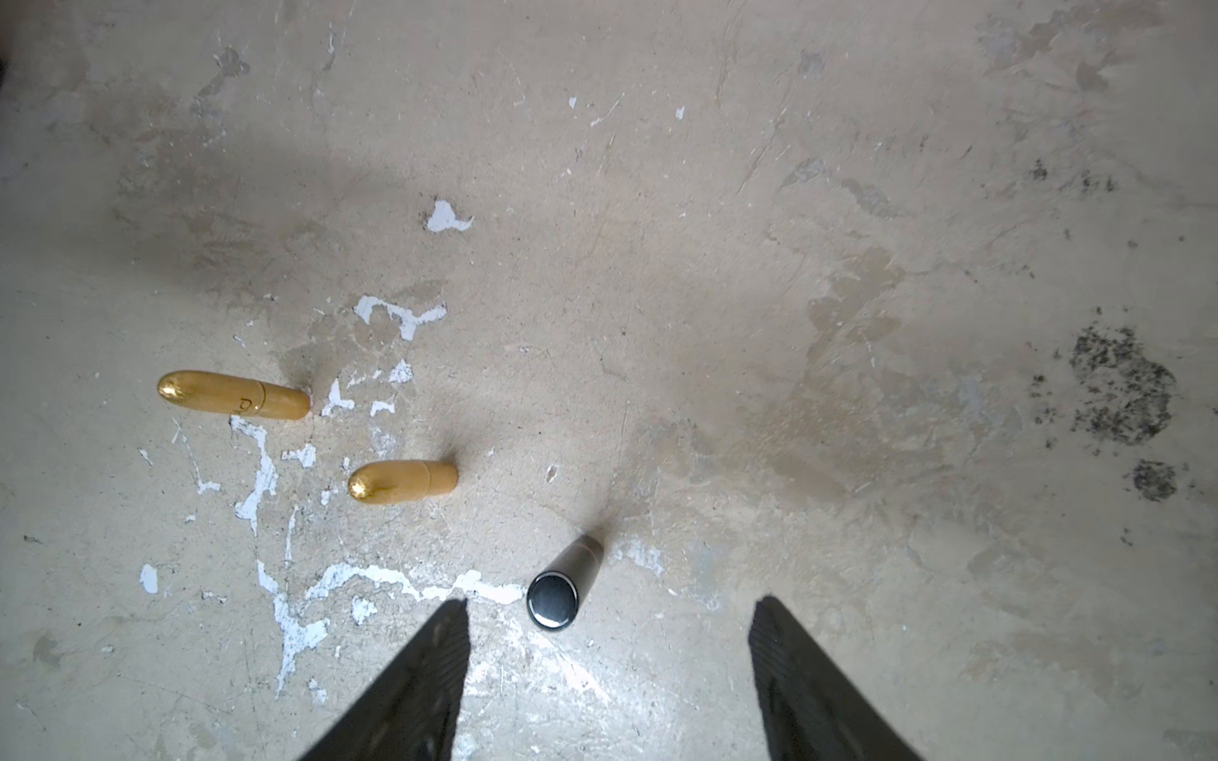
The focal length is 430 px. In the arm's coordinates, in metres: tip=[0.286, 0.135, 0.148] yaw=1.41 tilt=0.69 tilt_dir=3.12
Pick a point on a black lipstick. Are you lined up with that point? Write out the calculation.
Black lipstick: at (563, 583)
Where the gripper would land if it went straight down: (638, 540)
Offset right in the picture ~ -0.025 m
Offset up in the picture ~ -0.005 m
Picture right, in the arm's axes = (cos(yaw), sin(yaw)) = (cos(1.41), sin(1.41)) = (0.160, 0.987)
Picture up, in the arm's axes = (-sin(yaw), cos(yaw)) = (-0.987, 0.160)
Move = offset right * picture right + offset up * picture up = -0.025 * (0.160, 0.987) + (-0.005) * (-0.987, 0.160) = (0.001, -0.025) m
Goal = tip + move = (0.286, 0.135) + (0.001, -0.025) = (0.287, 0.110) m
Length of the move = sqrt(0.001**2 + (-0.025)**2) = 0.025 m
Lined up (within 0.02 m)? 0.025 >= 0.02, so no
